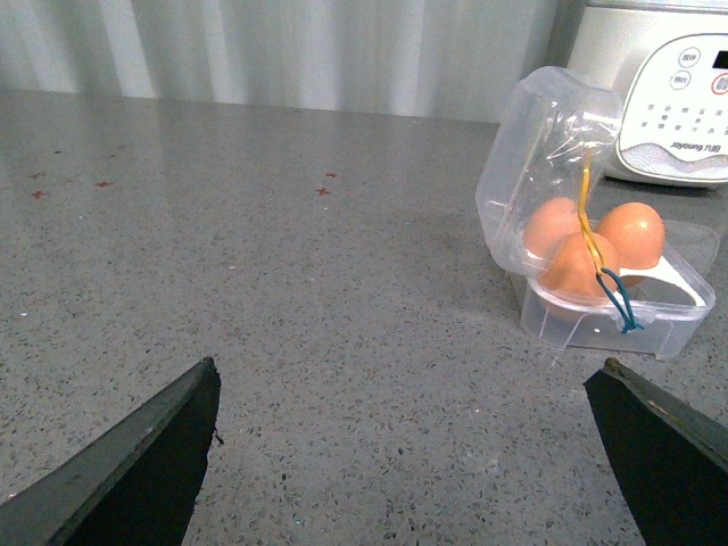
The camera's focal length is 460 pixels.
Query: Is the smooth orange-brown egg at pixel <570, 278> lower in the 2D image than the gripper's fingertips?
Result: no
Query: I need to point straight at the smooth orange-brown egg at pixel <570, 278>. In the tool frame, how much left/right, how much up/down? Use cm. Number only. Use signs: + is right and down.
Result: 10.3, 5.2
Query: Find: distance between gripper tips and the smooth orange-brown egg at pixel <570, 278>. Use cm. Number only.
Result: 17.6
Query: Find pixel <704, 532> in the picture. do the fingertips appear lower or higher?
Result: higher
